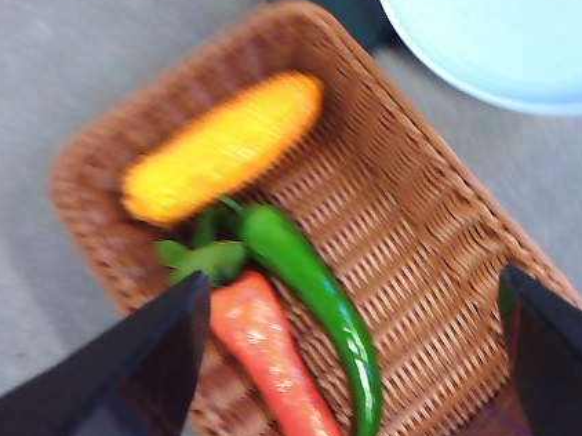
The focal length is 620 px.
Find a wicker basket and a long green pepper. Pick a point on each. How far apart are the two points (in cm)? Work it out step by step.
Wicker basket: at (415, 238), depth ≈ 39.9 cm
Long green pepper: at (271, 236), depth ≈ 36.5 cm
Gap in the image plane ≈ 8.8 cm
Depth gap = 39.9 - 36.5 = 3.4 cm
Straight-line distance = sqrt(gap in the image plane^2 + depth gap^2) = sqrt(8.8^2 + 3.4^2) = 9.4 cm
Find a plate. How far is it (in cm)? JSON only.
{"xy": [534, 36], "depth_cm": 43.7}
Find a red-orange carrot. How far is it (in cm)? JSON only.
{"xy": [250, 320], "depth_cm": 34.7}
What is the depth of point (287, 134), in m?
0.39
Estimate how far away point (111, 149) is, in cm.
37.9
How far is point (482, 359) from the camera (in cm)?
37.6
